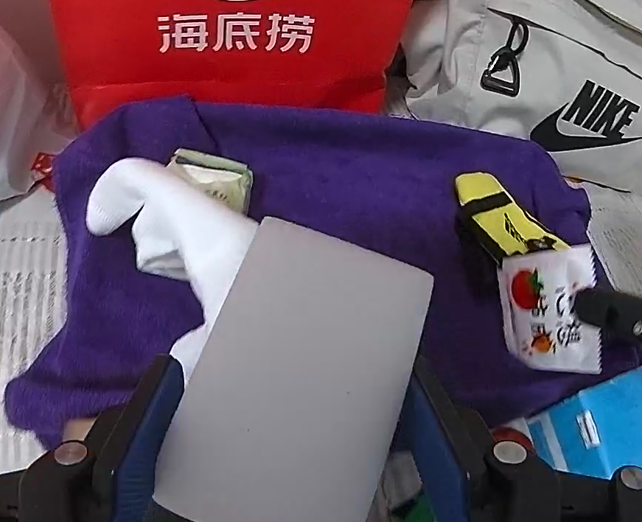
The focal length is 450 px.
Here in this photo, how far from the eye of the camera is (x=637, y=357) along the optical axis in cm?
24.1

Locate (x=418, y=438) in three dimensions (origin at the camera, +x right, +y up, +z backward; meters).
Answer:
(0.024, -0.042, -0.101)

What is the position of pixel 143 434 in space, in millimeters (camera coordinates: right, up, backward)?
(-36, -36, -83)

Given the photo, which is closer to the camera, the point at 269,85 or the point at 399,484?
the point at 399,484

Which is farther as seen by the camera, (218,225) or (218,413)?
(218,225)

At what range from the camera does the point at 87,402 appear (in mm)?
152

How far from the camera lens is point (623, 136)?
0.346m

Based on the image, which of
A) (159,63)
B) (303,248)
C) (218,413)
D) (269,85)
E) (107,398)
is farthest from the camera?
(269,85)

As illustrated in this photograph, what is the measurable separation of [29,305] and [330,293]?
19.8cm

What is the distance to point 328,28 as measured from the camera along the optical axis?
0.257 metres

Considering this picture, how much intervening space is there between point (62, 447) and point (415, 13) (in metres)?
0.374

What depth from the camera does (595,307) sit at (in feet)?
0.629

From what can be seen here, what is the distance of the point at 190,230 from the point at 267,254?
0.069 m

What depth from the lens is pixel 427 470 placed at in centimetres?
9.2

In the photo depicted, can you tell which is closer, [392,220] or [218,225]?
[218,225]

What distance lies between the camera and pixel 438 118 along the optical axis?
1.166ft

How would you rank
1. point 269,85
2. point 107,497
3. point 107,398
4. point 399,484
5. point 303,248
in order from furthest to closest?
point 269,85, point 399,484, point 107,398, point 303,248, point 107,497

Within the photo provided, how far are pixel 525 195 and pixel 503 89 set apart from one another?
3.37 inches

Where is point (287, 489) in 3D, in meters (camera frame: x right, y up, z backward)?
(-0.007, -0.051, -0.092)

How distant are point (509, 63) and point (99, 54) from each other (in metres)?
0.298

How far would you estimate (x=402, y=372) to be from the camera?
10.7cm

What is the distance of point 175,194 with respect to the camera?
0.175m

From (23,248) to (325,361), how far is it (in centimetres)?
22.8
